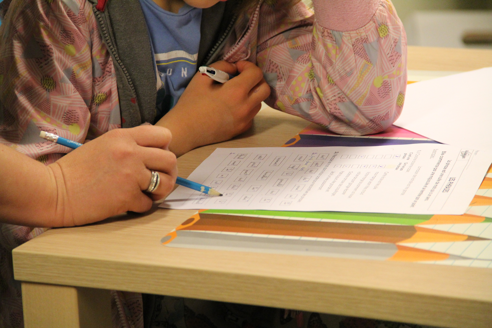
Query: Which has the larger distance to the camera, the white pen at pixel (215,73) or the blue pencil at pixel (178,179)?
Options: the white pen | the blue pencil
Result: the white pen
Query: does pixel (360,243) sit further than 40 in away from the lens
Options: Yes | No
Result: No
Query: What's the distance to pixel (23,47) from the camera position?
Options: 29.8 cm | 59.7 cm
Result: 59.7 cm
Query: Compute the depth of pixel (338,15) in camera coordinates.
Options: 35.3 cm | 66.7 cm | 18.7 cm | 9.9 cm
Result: 66.7 cm
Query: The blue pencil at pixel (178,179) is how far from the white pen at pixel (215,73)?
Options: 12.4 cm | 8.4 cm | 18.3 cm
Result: 18.3 cm
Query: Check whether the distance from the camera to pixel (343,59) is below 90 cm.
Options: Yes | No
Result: Yes
